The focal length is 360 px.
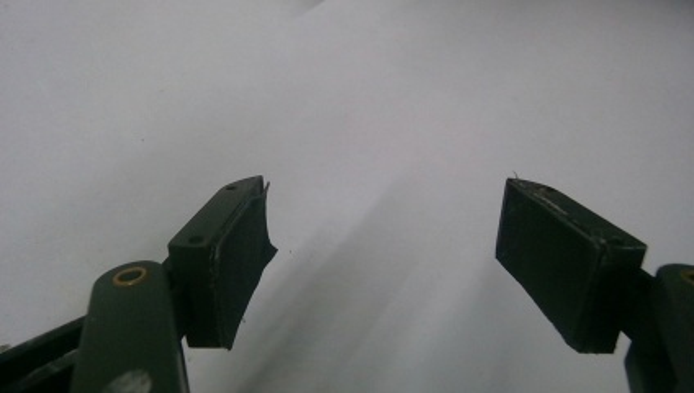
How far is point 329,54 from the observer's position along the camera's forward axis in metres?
0.18

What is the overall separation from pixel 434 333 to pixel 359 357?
0.03 metres

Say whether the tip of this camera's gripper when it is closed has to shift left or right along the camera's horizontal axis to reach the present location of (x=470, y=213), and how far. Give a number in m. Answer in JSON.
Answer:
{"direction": "right", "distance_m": 0.042}

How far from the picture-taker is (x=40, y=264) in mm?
121

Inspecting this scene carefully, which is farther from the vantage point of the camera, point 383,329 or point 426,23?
point 426,23

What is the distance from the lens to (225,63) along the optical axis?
0.17 m

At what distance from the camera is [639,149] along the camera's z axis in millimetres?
177

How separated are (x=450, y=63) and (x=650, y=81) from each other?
11.9 cm

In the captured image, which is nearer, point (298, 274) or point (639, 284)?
point (639, 284)

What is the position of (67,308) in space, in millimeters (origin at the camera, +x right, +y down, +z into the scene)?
(-92, 37, 116)

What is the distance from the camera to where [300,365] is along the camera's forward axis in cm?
11.5

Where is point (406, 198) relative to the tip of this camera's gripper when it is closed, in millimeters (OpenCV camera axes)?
(15, -1, 37)

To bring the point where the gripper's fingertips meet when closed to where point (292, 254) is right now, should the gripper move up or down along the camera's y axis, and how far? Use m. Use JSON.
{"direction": "down", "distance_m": 0.020}

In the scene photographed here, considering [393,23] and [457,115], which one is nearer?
[457,115]

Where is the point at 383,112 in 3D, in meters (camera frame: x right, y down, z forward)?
(0.017, -0.040, 0.170)

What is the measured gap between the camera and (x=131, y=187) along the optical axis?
5.44 inches

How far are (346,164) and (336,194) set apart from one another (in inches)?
0.59

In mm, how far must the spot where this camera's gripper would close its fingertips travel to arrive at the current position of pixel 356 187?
38

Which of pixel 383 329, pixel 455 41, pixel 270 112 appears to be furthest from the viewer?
pixel 455 41

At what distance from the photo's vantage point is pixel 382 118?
16.8 centimetres

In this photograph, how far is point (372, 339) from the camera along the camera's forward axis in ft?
0.40

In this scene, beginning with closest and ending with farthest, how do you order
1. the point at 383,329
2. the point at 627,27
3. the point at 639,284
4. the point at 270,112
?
the point at 639,284 → the point at 383,329 → the point at 270,112 → the point at 627,27

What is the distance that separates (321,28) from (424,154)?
0.09 metres

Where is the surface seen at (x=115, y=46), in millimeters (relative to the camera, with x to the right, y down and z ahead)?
(-113, -73, 171)

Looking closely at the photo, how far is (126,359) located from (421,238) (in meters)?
0.11

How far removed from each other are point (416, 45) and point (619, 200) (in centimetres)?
12.6

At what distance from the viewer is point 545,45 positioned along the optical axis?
0.21 m
